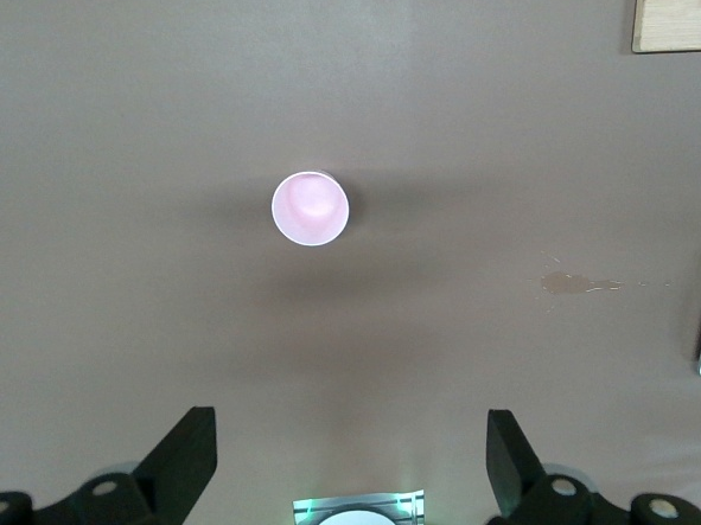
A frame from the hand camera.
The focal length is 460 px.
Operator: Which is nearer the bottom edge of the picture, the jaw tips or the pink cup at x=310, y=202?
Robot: the jaw tips
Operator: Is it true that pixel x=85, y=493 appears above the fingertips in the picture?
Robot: no
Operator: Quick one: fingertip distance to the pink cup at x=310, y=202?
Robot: 39.4 cm
